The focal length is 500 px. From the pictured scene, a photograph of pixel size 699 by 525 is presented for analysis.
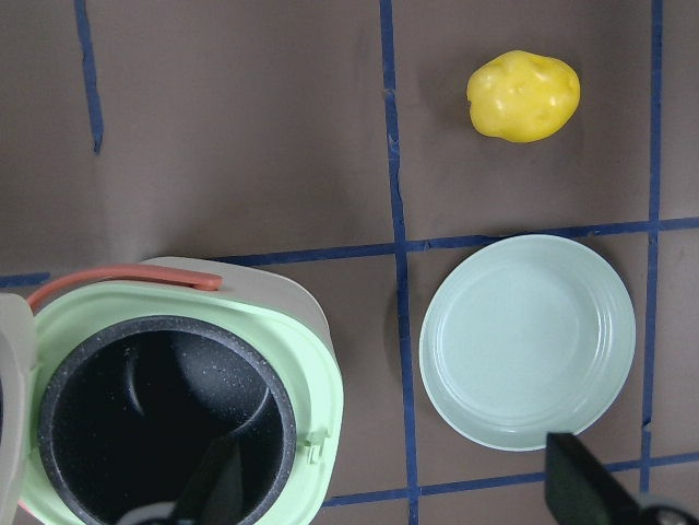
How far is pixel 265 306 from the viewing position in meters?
0.290

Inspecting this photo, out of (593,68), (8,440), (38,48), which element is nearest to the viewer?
(8,440)

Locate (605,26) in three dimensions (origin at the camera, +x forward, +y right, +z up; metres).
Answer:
(0.437, 0.217, 0.202)

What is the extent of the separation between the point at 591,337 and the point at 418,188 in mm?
216

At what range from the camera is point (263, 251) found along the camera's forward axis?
1.453 ft

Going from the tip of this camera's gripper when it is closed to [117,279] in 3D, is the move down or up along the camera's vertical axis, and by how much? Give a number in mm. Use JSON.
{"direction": "up", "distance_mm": 48}

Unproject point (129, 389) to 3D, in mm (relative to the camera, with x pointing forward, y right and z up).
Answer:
(385, -173, -100)

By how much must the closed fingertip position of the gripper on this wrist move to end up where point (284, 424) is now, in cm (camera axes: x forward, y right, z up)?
(12.1, -5.1, -3.2)

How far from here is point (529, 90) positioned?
1.282ft

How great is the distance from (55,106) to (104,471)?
289mm

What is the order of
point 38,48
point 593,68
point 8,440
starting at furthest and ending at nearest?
point 593,68 → point 38,48 → point 8,440

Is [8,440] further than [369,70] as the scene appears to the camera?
No

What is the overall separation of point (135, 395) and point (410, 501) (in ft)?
0.914

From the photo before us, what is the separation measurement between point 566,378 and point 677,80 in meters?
0.289

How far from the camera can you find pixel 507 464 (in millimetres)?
496

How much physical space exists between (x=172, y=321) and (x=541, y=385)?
35.5 cm

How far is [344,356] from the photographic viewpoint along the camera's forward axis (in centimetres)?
46.4

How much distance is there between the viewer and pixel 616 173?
0.459 m

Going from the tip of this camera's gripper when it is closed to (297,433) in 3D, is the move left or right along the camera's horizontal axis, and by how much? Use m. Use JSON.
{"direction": "left", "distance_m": 0.044}

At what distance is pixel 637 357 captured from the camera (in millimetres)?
490

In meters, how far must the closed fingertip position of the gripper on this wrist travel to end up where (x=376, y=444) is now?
0.341

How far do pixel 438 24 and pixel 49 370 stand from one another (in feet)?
1.254

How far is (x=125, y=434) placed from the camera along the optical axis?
0.358 meters

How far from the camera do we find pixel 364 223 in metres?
0.447

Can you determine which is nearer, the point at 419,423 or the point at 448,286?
the point at 448,286

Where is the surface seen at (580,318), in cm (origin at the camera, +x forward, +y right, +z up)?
(47.1, 20.9, -5.6)

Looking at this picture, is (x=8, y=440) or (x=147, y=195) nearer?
(x=8, y=440)
